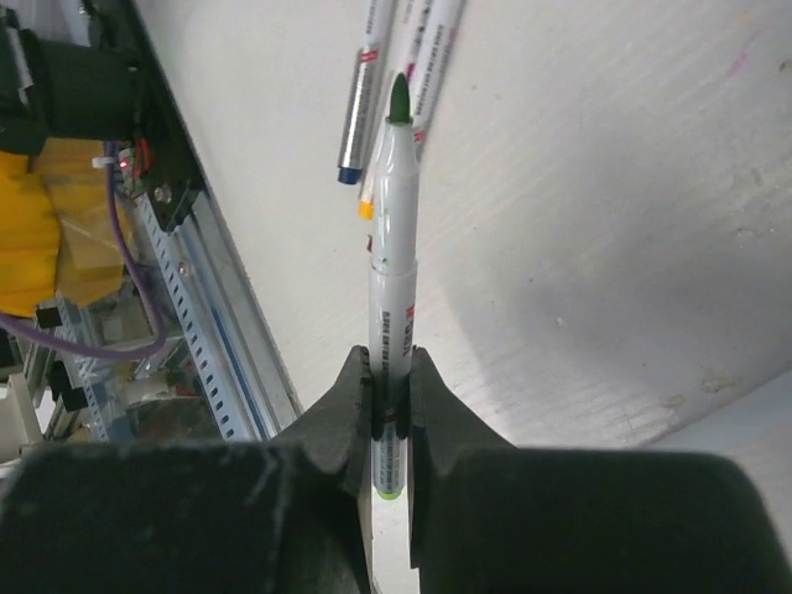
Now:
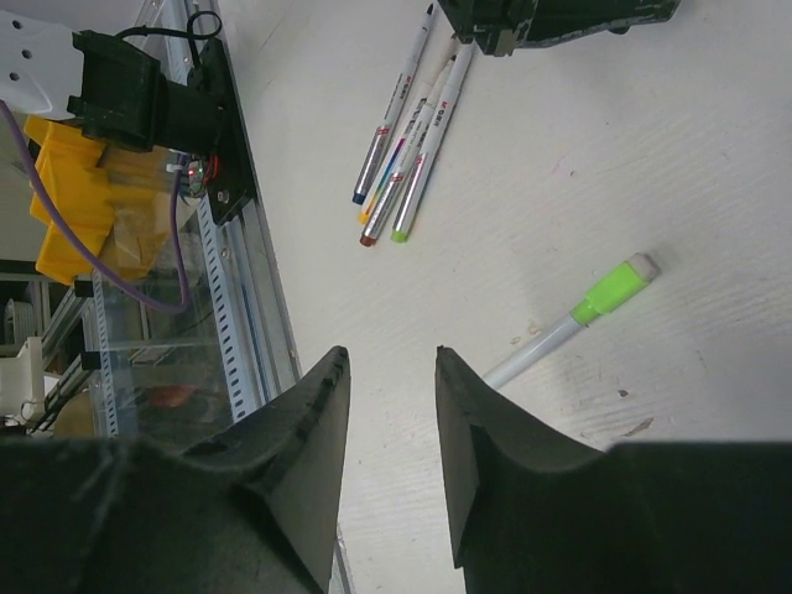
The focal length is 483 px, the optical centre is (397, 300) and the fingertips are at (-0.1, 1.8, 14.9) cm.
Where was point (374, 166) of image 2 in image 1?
[363, 118]
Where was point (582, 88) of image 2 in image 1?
out of view
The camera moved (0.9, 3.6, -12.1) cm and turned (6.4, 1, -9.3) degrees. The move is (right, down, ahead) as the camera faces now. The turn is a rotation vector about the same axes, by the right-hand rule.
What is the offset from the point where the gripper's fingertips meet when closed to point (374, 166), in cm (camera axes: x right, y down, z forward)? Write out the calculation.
Same point in image 1: (363, 118)
Lens distortion: small
With the camera's turn undone = (363, 118) rotated by (-6.4, -1, 9.3) degrees = (380, 173)
Shift in y = 173 - 166 = 7 px, too small to triangulate
Estimated depth: about 32.9 cm
Right of the camera = (x - centre x) * depth / focal length = (374 - 397) * 32.9 / 483 = -1.6 cm
Down from the camera = (y - centre y) * depth / focal length = (166 - 300) * 32.9 / 483 = -9.1 cm
Offset = (right, down, depth) - fingertips = (-1.6, -9.1, 32.9) - (-0.1, 1.8, 14.9) = (-1.5, -10.9, 18.0) cm
Would the fingertips close on that exact spot? no
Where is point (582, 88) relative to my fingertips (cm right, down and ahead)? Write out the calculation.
Same point in image 1: out of view, so can't triangulate
Estimated depth: about 24.0 cm
Right of the camera = (x - centre x) * depth / focal length = (582 - 397) * 24.0 / 483 = 9.2 cm
Down from the camera = (y - centre y) * depth / focal length = (88 - 300) * 24.0 / 483 = -10.5 cm
Offset = (right, down, depth) - fingertips = (9.2, -10.5, 24.0) - (-0.1, 1.8, 14.9) = (9.3, -12.3, 9.1) cm
Would the fingertips close on that exact spot? no
